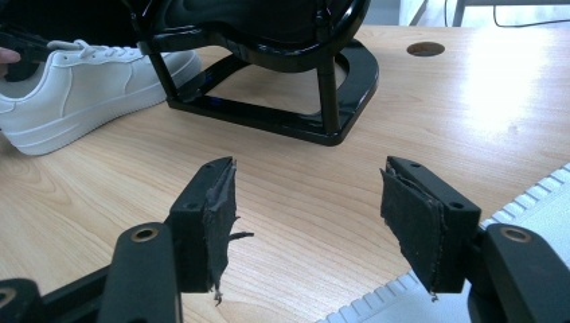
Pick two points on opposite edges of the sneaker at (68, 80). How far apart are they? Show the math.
Physical span ≈ 12.7 cm
Endpoints: (51, 41), (91, 130)
Apparent span = √((91 - 51)² + (130 - 41)²) = 98 px
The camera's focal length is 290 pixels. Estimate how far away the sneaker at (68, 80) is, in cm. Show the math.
Distance = focal length · physical span / apparent span = 290 · 12.7 / 98 = 37.6 cm
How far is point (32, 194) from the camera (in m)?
0.33
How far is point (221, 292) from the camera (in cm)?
20.4
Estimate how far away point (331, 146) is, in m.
0.30
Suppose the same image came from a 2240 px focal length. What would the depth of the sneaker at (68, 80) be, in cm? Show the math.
Distance = focal length · physical span / apparent span = 2240 · 12.7 / 98 = 290.3 cm
